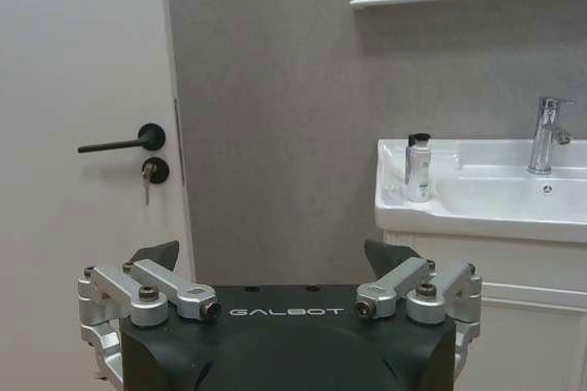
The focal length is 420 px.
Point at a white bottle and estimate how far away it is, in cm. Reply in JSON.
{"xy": [416, 170], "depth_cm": 84.5}
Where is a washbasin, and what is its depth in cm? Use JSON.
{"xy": [485, 195], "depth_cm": 101.0}
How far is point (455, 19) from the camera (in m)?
1.042
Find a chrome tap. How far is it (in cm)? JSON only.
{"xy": [548, 130], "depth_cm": 96.4}
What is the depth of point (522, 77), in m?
1.034
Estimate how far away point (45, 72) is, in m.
0.763
